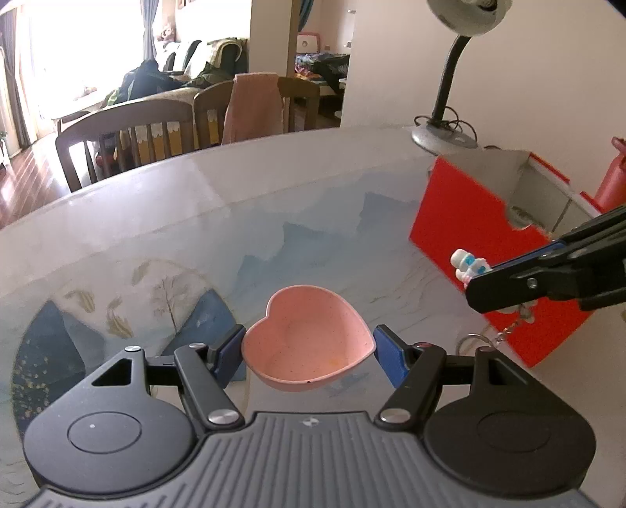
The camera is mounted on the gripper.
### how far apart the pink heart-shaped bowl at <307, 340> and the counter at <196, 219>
It's about 0.234 m.

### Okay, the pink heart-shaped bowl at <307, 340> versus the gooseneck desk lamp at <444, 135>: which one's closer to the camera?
the pink heart-shaped bowl

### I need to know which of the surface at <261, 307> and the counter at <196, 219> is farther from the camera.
I'd go with the counter at <196, 219>.

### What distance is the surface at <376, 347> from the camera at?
It's roughly 0.128 m from the lens.

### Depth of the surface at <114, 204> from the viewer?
It's 0.332 m away.

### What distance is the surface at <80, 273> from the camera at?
It's roughly 0.245 m from the lens.

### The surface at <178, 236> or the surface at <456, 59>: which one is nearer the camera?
Looks like the surface at <178, 236>.

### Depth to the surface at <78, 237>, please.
Its depth is about 0.283 m.

